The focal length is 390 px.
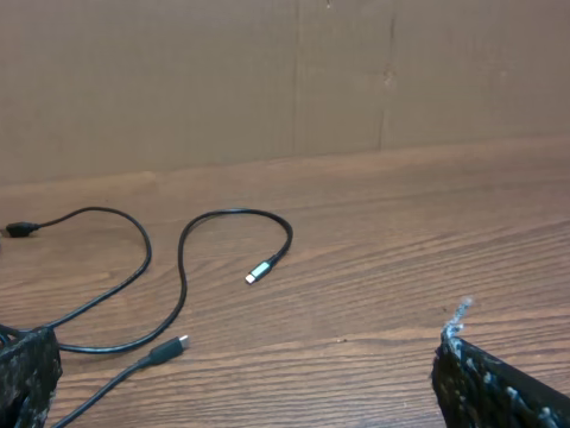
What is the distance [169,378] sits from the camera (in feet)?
0.895

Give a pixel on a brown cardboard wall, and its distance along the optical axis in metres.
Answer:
(227, 71), 0.547 metres

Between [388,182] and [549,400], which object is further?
[388,182]

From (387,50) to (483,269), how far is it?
0.359m

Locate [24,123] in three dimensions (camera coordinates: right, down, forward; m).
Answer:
(-0.370, -0.129, 0.515)

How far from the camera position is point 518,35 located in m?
0.617

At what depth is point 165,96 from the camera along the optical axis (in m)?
0.543

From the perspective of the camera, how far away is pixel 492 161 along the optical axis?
1.994 feet

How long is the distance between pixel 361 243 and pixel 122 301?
0.813 ft

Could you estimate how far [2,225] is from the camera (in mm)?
452

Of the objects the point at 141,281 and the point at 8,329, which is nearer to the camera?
the point at 8,329

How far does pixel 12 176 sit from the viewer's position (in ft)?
1.790

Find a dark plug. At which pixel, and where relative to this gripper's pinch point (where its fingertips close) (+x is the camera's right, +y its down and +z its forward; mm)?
(170, 347), offset (-78, 67, 191)

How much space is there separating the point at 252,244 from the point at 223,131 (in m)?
0.238

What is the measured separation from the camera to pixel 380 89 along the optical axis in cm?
61.1

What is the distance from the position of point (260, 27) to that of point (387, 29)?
0.611ft

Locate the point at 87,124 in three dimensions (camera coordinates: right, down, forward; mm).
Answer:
(-287, -130, 536)

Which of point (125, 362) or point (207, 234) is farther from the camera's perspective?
point (207, 234)

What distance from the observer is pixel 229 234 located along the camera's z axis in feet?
1.426
